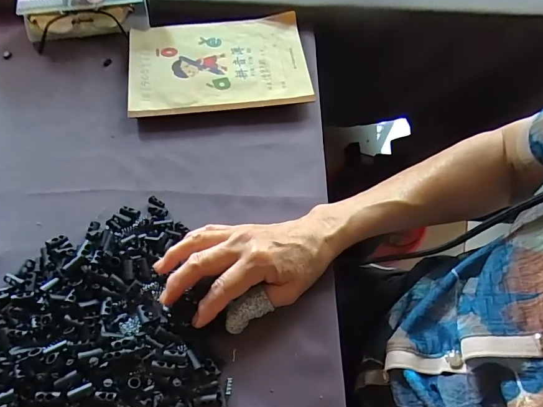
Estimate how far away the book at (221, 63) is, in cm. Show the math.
Edge pixels: (127, 75), (305, 56)
Physical span ≈ 21.0 cm
Span in the image = √((305 − 127)² + (75 − 56)²) = 179 px
Focal length ≈ 360 px
Distance from the camera = focal length × physical span ÷ span in the image = 360 × 21.0 ÷ 179 = 42.2 cm
